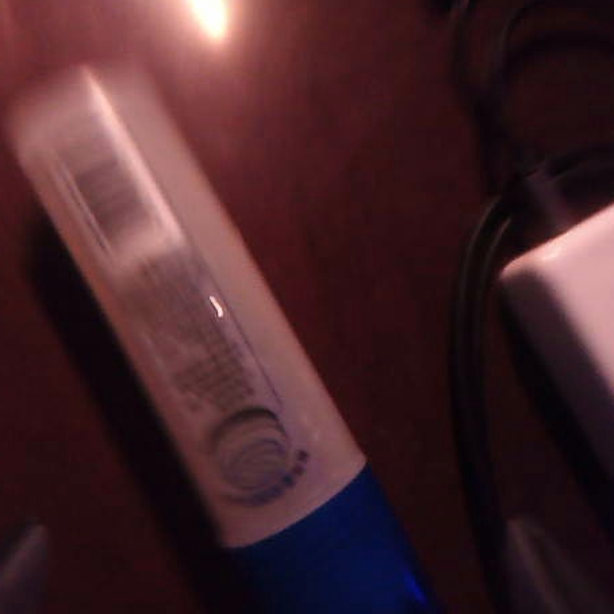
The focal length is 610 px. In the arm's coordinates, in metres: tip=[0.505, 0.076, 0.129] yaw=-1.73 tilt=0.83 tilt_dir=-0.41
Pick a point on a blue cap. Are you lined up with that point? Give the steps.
Blue cap: at (329, 548)
Going straight down, the gripper lands at: (247, 502)
Offset right in the image ≈ 0.018 m
Offset up in the image ≈ -0.009 m
Image right, in the arm's axes = (cos(yaw), sin(yaw)) = (cos(-1.73), sin(-1.73)) = (-0.159, -0.987)
Image up, in the arm's axes = (-sin(yaw), cos(yaw)) = (0.987, -0.159)
Move = offset right × image right + offset up × image up = 0.018 × (-0.159, -0.987) + (-0.009) × (0.987, -0.159) = (-0.012, -0.016) m
Target = tip + move = (0.505, 0.076) + (-0.012, -0.016) = (0.493, 0.060) m
Distance to move = √((-0.012)² + (-0.016)²) = 0.02000 m
Lined up (within 0.02 m)? 0.02000 ≥ 0.02, so no
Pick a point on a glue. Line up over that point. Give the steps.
Glue: at (181, 332)
Going straight down, the gripper lands at: (247, 502)
Offset right in the image ≈ -0.017 m
Offset up in the image ≈ 0.035 m
Image right, in the arm's axes = (cos(yaw), sin(yaw)) = (cos(-1.73), sin(-1.73)) = (-0.159, -0.987)
Image up, in the arm's axes = (-sin(yaw), cos(yaw)) = (0.987, -0.159)
Move = offset right × image right + offset up × image up = -0.017 × (-0.159, -0.987) + 0.035 × (0.987, -0.159) = (0.037, 0.011) m
Target = tip + move = (0.505, 0.076) + (0.037, 0.011) = (0.542, 0.087) m
Distance to move = √(0.037² + 0.011²) = 0.039 m
Lined up before moving (within 0.02 m)? 0.039 ≥ 0.02, so no
